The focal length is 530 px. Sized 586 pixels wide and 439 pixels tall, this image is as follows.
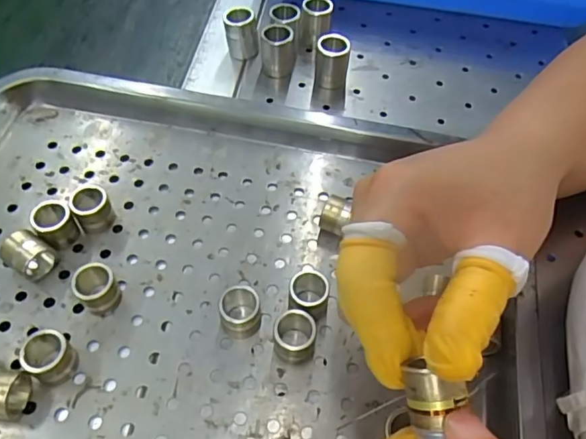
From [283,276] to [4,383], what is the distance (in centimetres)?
13.8

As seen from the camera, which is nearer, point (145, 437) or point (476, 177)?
point (476, 177)

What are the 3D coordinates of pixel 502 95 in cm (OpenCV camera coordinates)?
(15.2, -9.0, 37.8)

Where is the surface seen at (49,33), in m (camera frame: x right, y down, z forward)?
(-0.198, -0.152, 0.427)

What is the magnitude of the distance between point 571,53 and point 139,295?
0.298 m

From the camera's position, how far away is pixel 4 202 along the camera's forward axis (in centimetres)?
31.1

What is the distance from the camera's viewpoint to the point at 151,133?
34.2 centimetres

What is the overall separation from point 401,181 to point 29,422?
7.80 inches

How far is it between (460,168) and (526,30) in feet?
0.984

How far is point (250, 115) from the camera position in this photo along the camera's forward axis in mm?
338

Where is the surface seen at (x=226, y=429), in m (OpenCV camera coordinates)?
(-0.030, 0.095, 0.243)

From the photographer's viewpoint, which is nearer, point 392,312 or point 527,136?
point 392,312

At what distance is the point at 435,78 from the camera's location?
38.6 centimetres

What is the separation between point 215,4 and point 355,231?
331mm

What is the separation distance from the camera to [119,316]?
27.4cm

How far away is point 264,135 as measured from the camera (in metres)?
0.338

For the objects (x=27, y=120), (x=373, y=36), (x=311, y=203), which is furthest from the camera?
(x=373, y=36)

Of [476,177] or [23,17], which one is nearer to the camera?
[476,177]

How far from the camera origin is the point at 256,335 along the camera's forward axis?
268mm

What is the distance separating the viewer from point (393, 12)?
0.439m

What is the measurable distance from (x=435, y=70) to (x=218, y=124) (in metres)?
0.171

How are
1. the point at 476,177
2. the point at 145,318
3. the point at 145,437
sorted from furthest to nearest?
the point at 145,318
the point at 145,437
the point at 476,177

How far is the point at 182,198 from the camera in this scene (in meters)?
0.316
